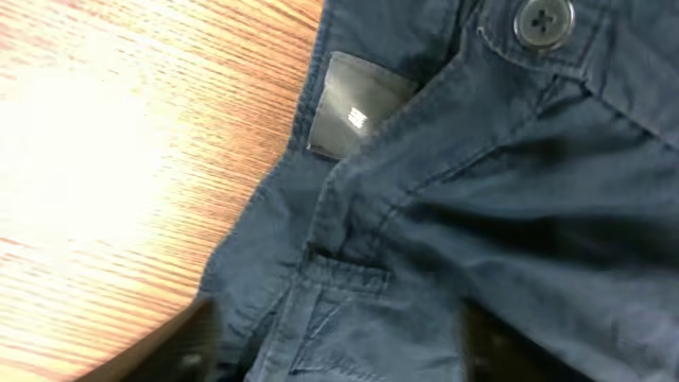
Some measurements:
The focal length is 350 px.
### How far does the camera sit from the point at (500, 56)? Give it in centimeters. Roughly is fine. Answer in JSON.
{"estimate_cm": 12}

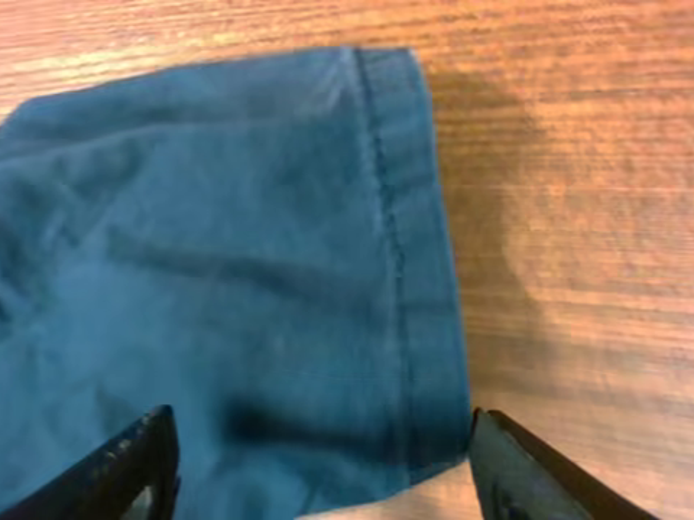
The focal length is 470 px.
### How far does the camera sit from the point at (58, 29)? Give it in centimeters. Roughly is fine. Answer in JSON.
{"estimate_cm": 16}

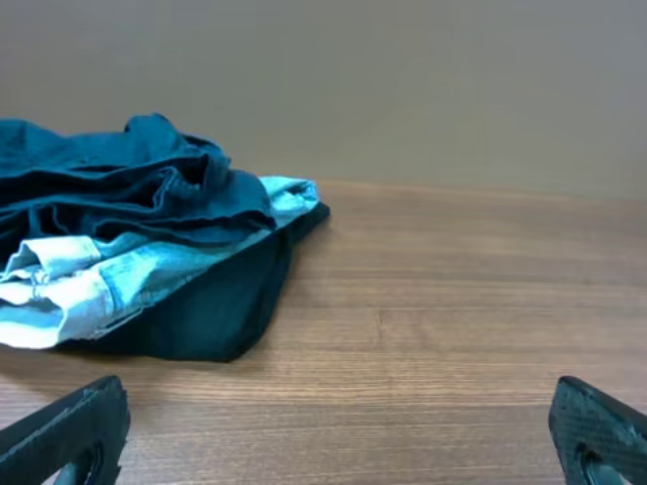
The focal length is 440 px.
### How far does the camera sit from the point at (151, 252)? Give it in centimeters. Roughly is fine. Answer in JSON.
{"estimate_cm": 31}

